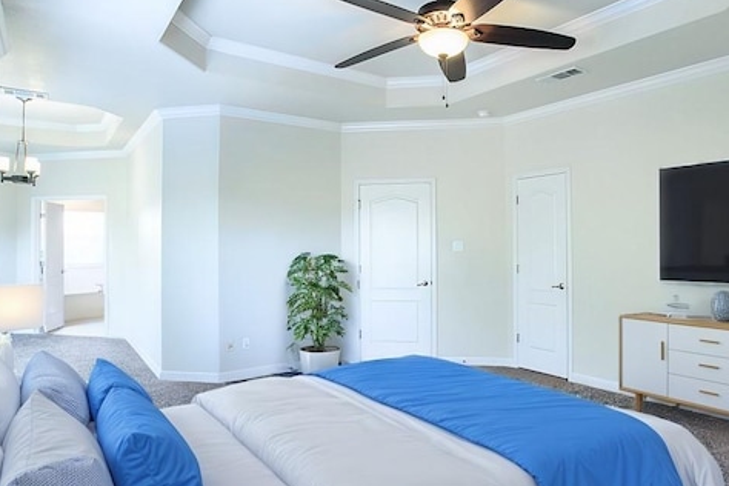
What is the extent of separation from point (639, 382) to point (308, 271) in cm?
314

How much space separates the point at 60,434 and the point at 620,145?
14.7 feet

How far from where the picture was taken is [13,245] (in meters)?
7.97

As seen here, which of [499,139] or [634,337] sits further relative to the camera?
[499,139]

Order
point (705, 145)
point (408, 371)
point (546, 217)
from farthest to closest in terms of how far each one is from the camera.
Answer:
point (546, 217) → point (705, 145) → point (408, 371)

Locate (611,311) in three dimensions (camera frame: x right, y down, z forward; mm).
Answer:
(2135, 590, 4570)

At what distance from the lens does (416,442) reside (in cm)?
184

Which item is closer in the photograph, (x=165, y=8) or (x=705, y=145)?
(x=165, y=8)

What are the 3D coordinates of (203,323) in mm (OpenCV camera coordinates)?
(-1526, 769, 5298)

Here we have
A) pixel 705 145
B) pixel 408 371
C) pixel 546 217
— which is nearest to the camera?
pixel 408 371

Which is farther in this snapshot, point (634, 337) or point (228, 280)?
point (228, 280)

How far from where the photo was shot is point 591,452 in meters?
1.73

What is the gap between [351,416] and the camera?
2.14 meters

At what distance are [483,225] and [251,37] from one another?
2.95 meters

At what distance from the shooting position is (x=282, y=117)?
557cm

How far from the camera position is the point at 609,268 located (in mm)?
4591

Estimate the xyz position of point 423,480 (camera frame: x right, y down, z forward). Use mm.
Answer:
(170, 672, 1540)

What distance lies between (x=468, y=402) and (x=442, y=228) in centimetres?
366

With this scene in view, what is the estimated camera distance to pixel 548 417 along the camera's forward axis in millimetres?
1977

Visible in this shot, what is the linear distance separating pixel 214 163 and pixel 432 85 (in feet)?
7.29

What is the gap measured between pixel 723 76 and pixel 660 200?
39.4 inches

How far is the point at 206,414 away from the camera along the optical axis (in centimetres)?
241

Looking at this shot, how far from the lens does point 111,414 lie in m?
1.66
